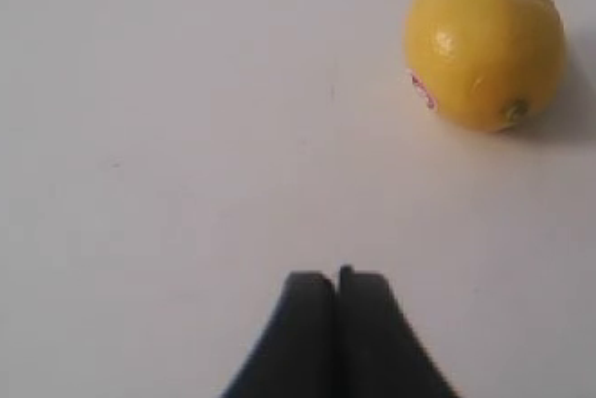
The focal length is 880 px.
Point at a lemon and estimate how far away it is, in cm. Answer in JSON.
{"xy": [483, 24], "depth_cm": 29.0}
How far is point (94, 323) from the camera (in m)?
0.27
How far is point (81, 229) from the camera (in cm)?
30.0
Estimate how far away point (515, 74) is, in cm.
28.9
